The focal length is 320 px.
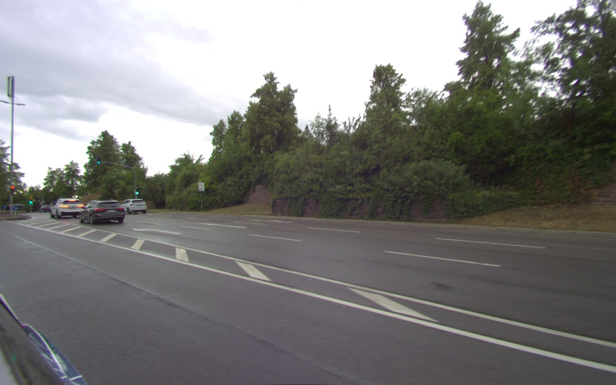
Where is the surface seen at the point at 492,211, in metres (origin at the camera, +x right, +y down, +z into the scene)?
(8.44, 0.87, 14.24)

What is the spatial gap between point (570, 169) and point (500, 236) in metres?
4.95

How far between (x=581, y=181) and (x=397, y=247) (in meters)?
9.36

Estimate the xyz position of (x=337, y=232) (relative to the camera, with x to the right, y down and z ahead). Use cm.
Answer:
(149, 174, 1410)

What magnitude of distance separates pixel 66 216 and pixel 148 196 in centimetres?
2289

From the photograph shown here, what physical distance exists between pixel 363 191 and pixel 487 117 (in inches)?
273

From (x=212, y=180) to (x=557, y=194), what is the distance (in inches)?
1134

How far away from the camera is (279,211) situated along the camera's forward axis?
22307 mm

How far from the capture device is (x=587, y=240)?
410 inches

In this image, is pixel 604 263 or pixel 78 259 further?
pixel 78 259

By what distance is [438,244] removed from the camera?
10.1 meters

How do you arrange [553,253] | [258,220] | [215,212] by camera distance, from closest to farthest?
[553,253] < [258,220] < [215,212]

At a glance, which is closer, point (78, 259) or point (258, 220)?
point (78, 259)

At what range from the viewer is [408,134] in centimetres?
1731

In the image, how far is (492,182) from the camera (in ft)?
52.5

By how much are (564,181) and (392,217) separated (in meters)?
7.19

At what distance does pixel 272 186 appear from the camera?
2873 centimetres

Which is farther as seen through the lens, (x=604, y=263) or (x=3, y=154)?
(x=3, y=154)

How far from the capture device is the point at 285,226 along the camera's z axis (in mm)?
17578

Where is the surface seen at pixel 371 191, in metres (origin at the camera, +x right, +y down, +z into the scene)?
(3.81, 0.00, 17.98)

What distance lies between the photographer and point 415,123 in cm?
1912

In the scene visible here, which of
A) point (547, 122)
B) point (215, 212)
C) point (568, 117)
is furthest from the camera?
point (215, 212)

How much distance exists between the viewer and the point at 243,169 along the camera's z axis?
3326 centimetres
